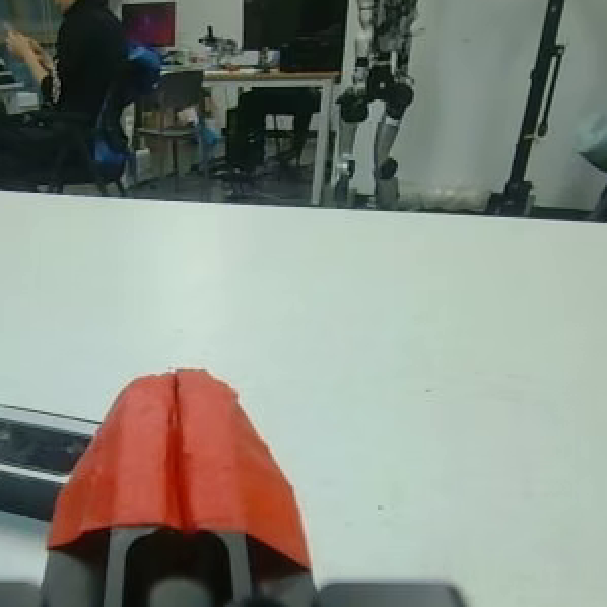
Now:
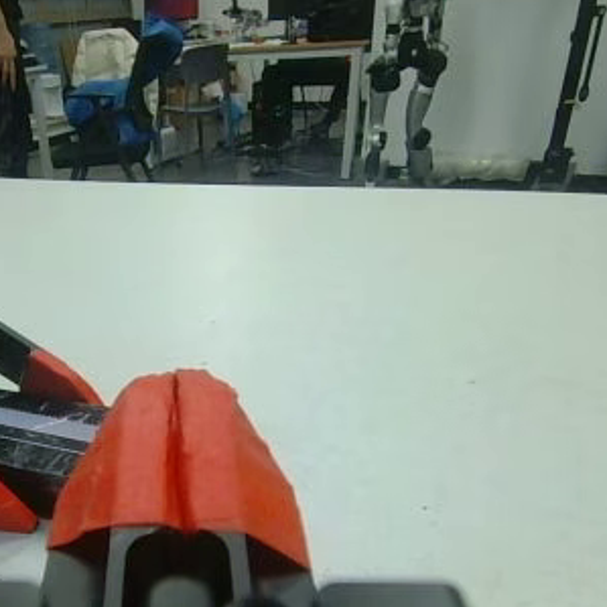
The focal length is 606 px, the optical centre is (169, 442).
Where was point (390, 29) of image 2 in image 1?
[359, 62]
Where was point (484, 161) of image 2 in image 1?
[447, 191]
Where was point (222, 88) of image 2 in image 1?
[196, 113]
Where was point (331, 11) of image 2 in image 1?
[303, 43]
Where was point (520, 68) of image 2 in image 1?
[483, 103]
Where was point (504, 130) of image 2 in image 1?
[467, 163]
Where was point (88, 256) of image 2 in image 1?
[62, 267]
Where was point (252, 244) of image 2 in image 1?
[225, 260]
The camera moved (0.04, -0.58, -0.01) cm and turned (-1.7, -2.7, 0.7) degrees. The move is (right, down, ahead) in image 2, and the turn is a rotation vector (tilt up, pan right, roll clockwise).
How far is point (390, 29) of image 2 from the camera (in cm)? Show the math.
In image 1: (359, 62)
Lens distortion: small
Corrected for the turn = (359, 62) rotated by (1.7, 2.7, -0.7) degrees = (390, 27)
Shift in y = 27 - 29 = -2 px, too small to triangulate
Depth ≈ 241.1 cm
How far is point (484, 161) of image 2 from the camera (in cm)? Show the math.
In image 1: (447, 191)
Lens distortion: small
Corrected for the turn = (447, 191) rotated by (1.7, 2.7, -0.7) degrees = (483, 160)
Shift in x = 483 - 484 = -1 px, too small to triangulate
Depth ≈ 282.2 cm
